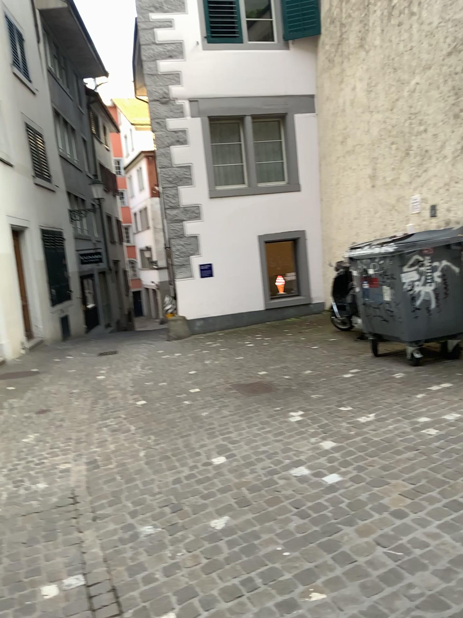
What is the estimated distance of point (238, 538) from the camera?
256 centimetres

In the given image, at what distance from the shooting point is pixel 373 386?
4.64 metres

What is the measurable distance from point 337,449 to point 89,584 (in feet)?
5.65

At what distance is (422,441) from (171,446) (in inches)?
73.3

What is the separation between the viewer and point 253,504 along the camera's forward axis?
287 cm

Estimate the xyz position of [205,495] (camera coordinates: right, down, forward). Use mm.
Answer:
(-154, 1163, 3104)

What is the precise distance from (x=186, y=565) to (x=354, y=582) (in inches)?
31.3

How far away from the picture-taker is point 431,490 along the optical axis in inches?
105

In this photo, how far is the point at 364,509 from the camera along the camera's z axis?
2.60 meters

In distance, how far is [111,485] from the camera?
348cm

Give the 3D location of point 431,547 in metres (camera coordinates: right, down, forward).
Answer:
(0.87, 1.06, 2.21)

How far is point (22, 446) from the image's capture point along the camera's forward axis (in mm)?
4344

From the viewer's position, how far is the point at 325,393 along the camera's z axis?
4.72 meters

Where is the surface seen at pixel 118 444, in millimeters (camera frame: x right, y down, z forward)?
(-928, 1172, 4246)

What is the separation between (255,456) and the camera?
11.6ft

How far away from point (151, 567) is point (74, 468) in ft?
5.16
